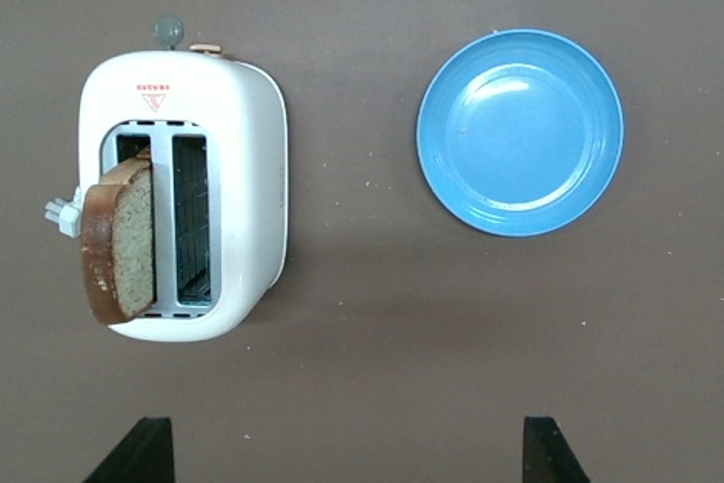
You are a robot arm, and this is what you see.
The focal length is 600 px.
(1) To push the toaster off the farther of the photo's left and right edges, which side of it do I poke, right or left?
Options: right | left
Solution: left
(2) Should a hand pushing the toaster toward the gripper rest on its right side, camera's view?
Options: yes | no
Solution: no
